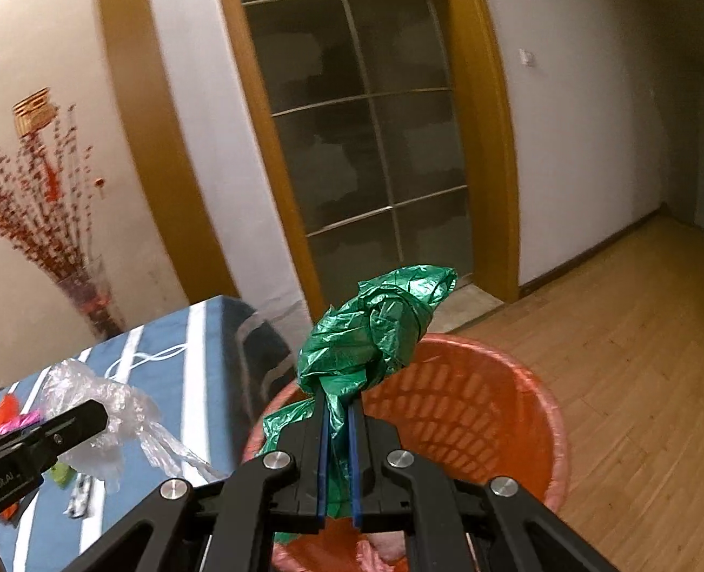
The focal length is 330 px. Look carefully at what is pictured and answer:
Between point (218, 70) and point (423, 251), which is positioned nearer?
point (218, 70)

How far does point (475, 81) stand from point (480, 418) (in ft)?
4.641

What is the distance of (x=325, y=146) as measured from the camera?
1.269 metres

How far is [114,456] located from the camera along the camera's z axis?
0.137 m

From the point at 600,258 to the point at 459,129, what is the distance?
1.331 metres

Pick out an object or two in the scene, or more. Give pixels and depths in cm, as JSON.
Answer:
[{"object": "crumpled green plastic bag", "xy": [372, 332], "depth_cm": 11.9}, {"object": "orange basket", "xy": [546, 420], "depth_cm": 23.1}]

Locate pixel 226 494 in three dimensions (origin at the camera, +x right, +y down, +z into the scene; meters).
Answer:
(-0.027, 0.045, 0.058)

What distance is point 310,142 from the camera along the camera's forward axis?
1.238 metres

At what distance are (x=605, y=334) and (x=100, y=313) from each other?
1874 millimetres

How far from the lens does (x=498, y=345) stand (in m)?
1.373

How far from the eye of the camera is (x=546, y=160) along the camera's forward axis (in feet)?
4.510

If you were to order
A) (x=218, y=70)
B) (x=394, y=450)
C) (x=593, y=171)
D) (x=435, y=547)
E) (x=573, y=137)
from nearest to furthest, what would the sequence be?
1. (x=435, y=547)
2. (x=394, y=450)
3. (x=218, y=70)
4. (x=573, y=137)
5. (x=593, y=171)

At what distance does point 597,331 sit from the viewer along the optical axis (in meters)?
1.262

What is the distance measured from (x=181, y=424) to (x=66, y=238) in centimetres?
52.6

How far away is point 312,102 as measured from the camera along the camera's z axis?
1.177 meters

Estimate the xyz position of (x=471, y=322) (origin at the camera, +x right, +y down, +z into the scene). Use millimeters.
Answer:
(584, 170, 1548)

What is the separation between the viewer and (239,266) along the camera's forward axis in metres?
1.013

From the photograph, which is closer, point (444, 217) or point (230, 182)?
point (230, 182)
